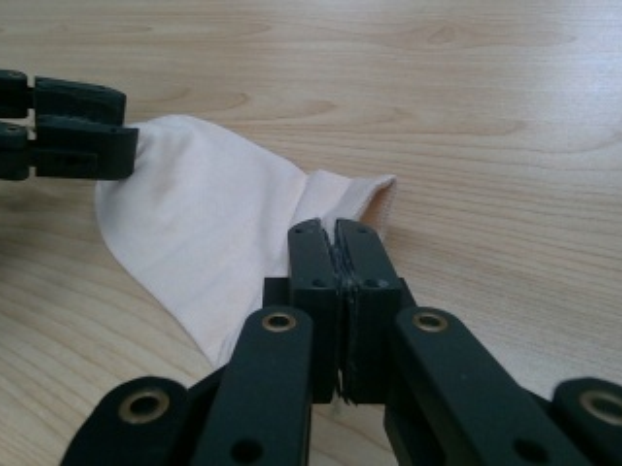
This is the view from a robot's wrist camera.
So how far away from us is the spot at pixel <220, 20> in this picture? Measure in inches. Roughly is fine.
11 inches
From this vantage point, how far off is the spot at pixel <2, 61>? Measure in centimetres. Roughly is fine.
33 centimetres
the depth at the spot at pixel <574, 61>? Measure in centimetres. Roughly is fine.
19 centimetres
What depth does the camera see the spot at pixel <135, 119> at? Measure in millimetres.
239 millimetres
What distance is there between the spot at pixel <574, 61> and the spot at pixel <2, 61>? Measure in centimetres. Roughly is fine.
40 centimetres
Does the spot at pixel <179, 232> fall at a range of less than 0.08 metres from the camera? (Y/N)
N
